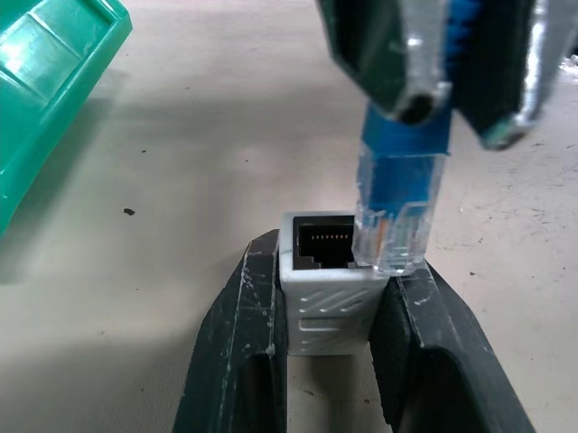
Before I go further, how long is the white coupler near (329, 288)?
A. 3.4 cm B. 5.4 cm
A
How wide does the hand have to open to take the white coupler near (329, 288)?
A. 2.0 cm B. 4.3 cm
A
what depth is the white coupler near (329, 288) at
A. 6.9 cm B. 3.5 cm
A
